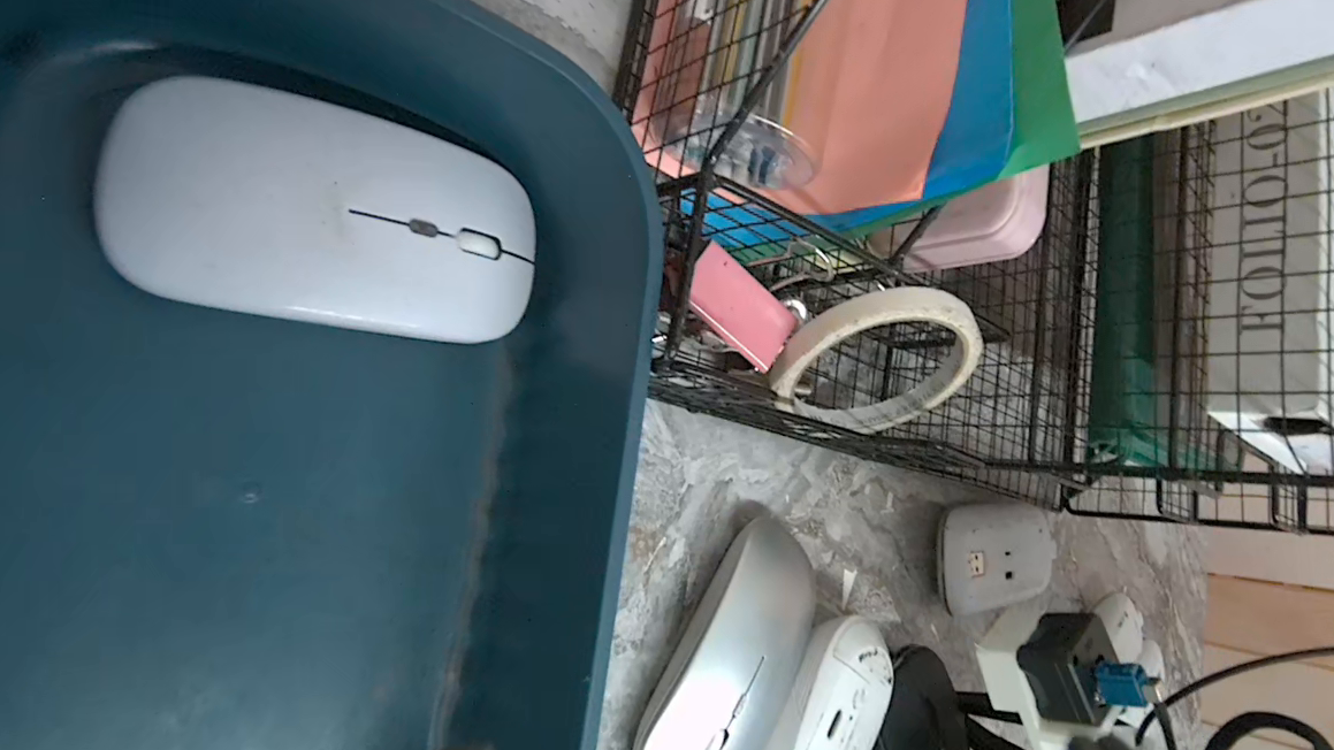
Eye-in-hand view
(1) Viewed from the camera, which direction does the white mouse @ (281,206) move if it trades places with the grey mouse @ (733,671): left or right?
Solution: right
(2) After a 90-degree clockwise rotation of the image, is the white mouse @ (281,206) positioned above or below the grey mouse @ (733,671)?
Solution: above
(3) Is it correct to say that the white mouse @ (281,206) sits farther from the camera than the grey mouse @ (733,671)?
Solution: no
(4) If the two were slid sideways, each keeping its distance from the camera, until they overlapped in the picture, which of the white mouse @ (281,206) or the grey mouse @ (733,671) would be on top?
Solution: the white mouse
